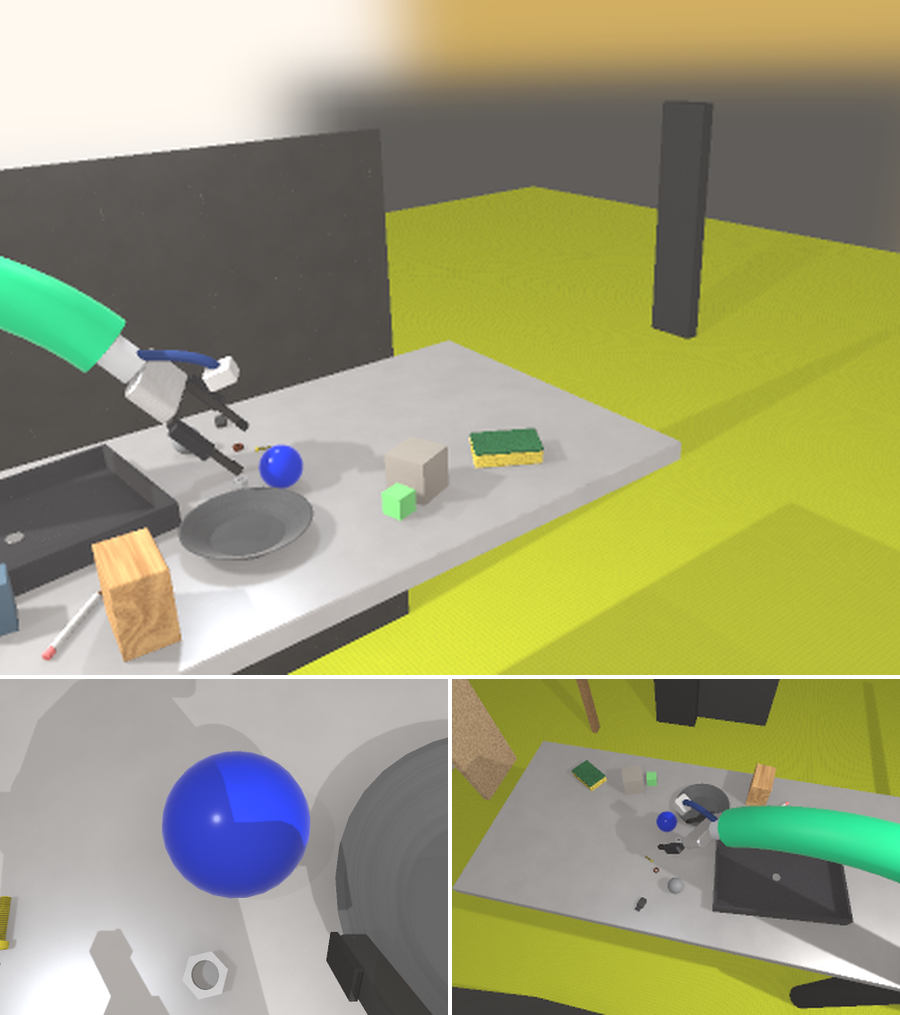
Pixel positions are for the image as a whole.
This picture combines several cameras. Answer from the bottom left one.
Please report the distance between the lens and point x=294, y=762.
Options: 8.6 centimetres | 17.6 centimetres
17.6 centimetres

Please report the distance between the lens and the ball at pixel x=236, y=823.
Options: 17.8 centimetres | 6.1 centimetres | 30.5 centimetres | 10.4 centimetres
10.4 centimetres

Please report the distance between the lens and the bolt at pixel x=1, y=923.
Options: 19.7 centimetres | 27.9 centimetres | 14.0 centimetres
14.0 centimetres

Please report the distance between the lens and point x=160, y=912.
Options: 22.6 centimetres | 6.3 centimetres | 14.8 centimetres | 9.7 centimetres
14.8 centimetres

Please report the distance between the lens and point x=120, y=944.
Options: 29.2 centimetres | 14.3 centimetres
14.3 centimetres

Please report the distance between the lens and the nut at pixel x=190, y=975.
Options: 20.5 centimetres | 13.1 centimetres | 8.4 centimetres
13.1 centimetres

